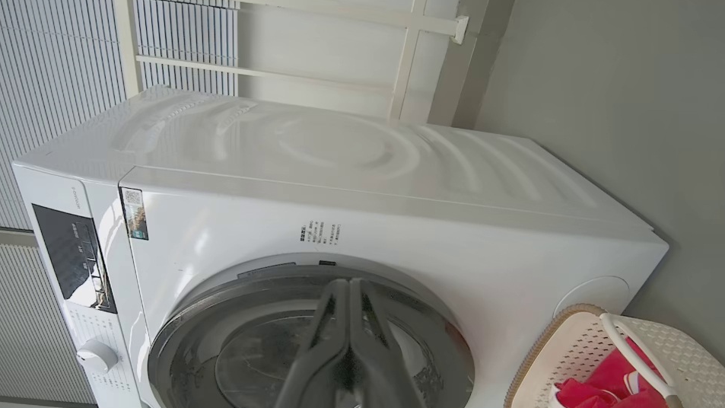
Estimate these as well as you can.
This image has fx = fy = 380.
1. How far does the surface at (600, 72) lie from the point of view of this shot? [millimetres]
about 693 mm
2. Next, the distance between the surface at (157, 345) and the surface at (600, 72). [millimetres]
about 828 mm
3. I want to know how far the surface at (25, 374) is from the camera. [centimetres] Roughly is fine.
about 171 cm
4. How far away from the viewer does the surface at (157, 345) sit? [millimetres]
about 446 mm
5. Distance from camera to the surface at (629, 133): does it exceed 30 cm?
yes
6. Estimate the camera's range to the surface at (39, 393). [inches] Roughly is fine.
about 70 in
